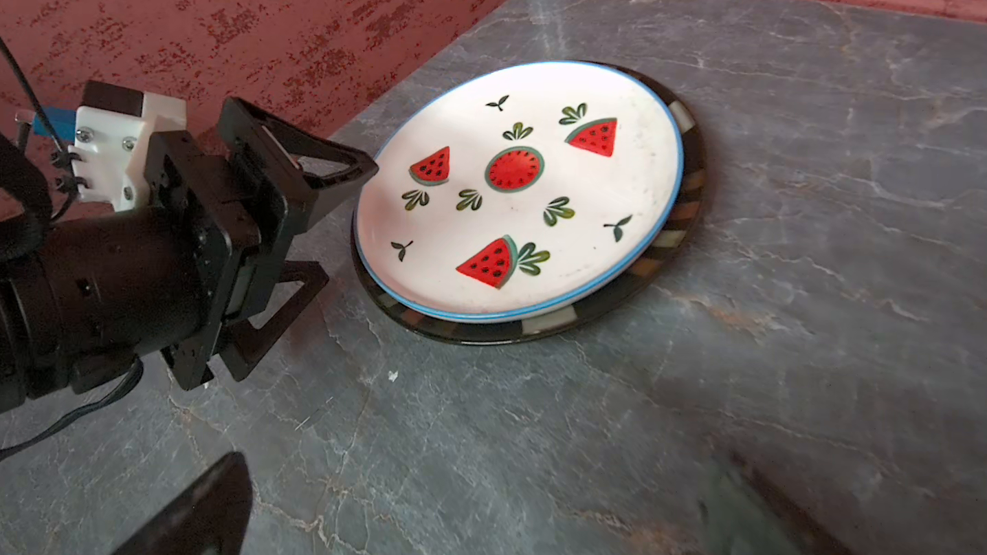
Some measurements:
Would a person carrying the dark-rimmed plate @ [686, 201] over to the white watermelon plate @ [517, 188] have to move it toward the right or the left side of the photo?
left
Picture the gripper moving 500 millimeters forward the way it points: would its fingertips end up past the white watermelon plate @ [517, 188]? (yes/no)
Yes
